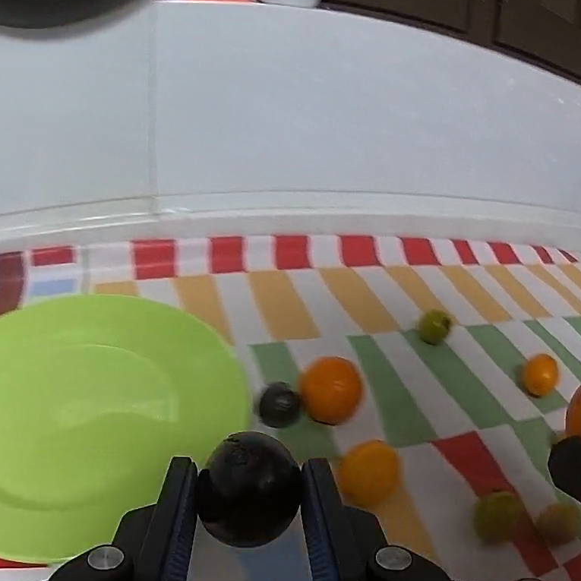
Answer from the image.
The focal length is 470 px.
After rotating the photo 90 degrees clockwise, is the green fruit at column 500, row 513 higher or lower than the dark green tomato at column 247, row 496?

lower

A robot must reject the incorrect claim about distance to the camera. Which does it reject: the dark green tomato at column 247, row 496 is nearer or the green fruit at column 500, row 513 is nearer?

the green fruit is nearer

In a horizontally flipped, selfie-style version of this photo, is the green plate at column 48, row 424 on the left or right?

right

